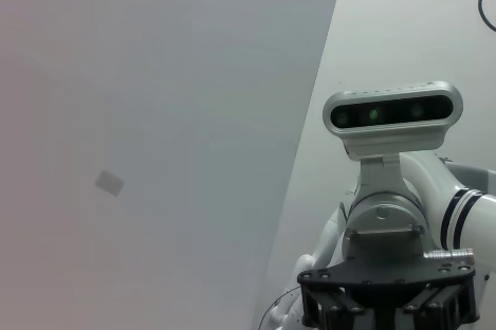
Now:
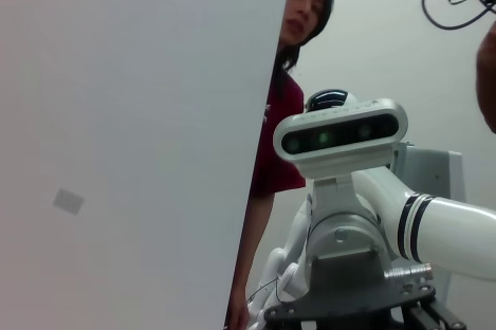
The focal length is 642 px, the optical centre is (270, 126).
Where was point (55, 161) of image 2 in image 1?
[99, 142]
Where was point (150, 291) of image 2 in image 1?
[183, 278]
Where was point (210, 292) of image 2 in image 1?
[242, 284]
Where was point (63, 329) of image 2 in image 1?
[96, 308]
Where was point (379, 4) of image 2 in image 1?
[424, 18]
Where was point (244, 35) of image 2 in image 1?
[292, 30]
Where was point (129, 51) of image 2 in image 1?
[178, 39]
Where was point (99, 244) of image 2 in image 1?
[136, 228]
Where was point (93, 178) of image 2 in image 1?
[135, 161]
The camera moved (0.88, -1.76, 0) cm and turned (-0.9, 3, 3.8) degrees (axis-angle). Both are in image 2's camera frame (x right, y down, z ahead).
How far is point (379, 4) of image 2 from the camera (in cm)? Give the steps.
Same point in image 1: (424, 18)
Lens distortion: small
Without the rotation = (424, 18) rotated by (0.9, -3, -3.8) degrees = (382, 0)
Shift in y = 0 - 4 = -4 px, too small to triangulate
Depth ≈ 285.9 cm
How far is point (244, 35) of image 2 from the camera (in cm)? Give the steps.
Same point in image 1: (292, 30)
Lens distortion: small
Without the rotation = (292, 30) rotated by (0.9, -3, -3.8) degrees = (252, 20)
Shift in y = 20 - 35 = -15 px
Pixels from centre = 20 - 126 = -106 px
Depth = (focal length × move down - pixels from centre × move ahead) / shift = (642 × (-1.76) - (-106) × 0) / (-15) = (-1129.92 - 0) / (-15) = -1129.92 / (-15) = 75.3 cm
